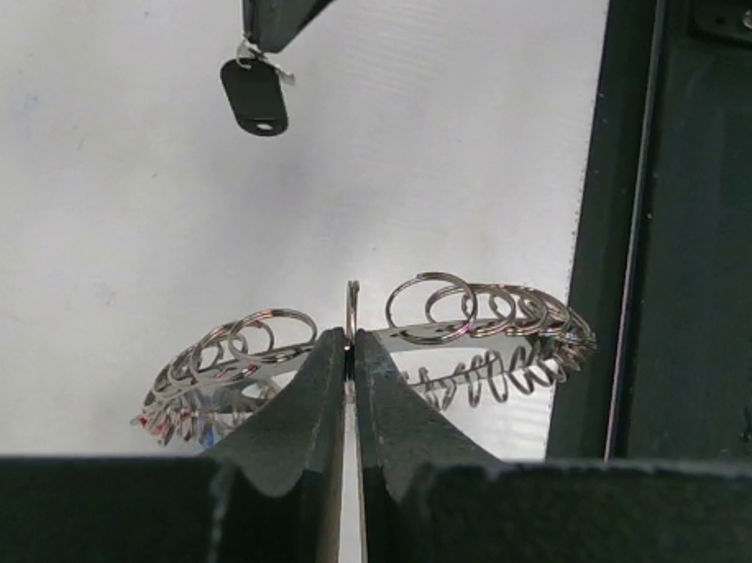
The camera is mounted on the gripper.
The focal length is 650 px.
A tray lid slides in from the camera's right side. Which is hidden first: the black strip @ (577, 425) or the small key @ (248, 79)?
The black strip
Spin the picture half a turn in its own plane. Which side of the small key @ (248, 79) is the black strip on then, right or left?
Left
